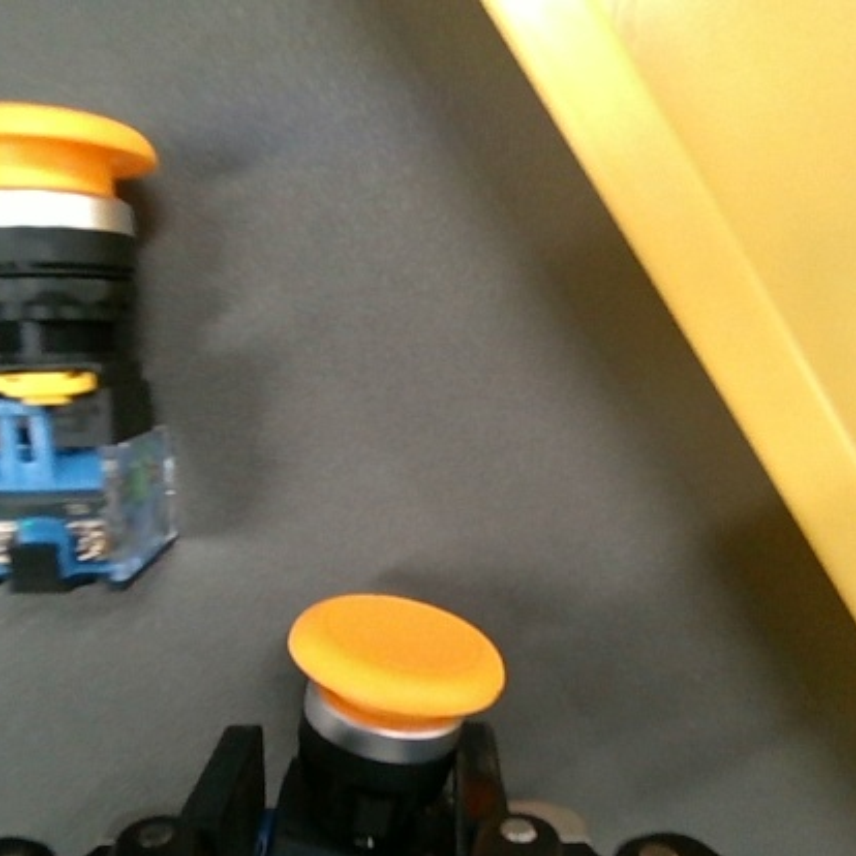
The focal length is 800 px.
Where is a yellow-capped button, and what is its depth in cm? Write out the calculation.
Pixel: (3, 145)
Edges: (27, 187), (31, 105)
Size in pixels = √((31 - 27)² + (187 - 105)²) = 82 px
Actual size ≈ 1.2 cm
Distance from the camera = focal length · actual size / size in pixels = 800 · 1.2 / 82 = 11.7 cm
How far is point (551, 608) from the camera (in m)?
0.17
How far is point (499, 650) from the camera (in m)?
0.17
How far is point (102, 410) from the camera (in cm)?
13.0
